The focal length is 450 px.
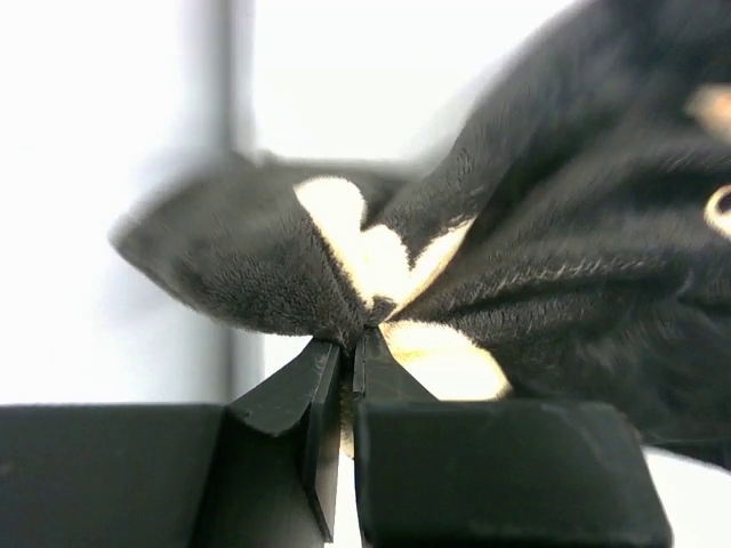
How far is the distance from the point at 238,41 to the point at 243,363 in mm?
244

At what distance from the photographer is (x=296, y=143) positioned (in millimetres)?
311

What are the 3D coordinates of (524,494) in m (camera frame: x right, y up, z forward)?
(0.011, -0.015, 0.030)

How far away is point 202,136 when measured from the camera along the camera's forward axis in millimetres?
319

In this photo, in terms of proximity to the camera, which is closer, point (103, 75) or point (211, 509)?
point (211, 509)

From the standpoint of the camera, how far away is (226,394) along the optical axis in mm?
377

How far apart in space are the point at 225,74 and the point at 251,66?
2.0 centimetres

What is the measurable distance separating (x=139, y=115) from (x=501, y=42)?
0.823 ft

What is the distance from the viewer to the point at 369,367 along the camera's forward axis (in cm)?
9.9

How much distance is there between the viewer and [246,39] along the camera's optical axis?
0.302 metres

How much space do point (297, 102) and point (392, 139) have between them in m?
0.070

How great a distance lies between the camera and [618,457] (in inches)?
1.24

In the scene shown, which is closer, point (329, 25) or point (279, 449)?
point (279, 449)

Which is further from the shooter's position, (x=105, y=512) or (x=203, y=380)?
(x=203, y=380)

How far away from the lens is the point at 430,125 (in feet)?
0.960

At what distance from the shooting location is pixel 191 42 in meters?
0.306

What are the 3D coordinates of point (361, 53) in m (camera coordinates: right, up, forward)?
(-0.005, 0.149, 0.290)
